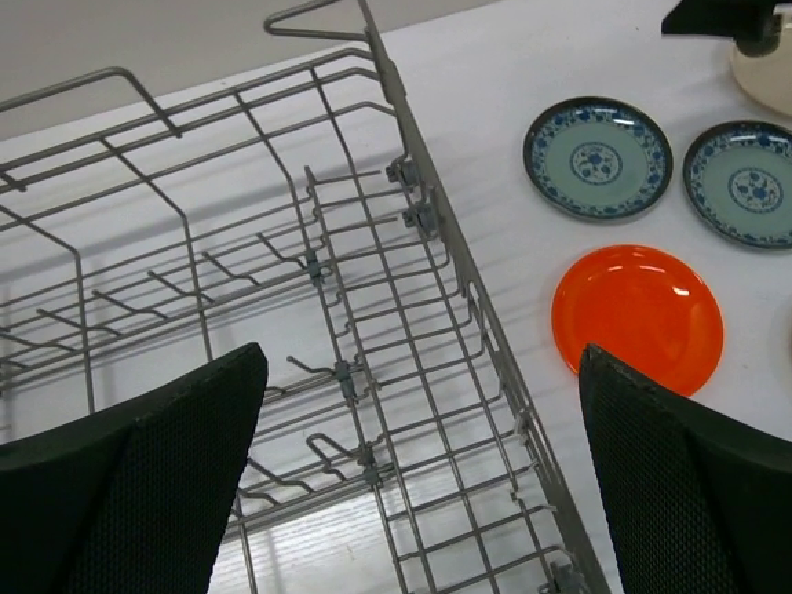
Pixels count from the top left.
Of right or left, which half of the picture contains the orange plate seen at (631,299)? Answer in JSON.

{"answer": "right"}

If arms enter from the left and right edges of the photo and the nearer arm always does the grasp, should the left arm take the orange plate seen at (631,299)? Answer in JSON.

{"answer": "no"}

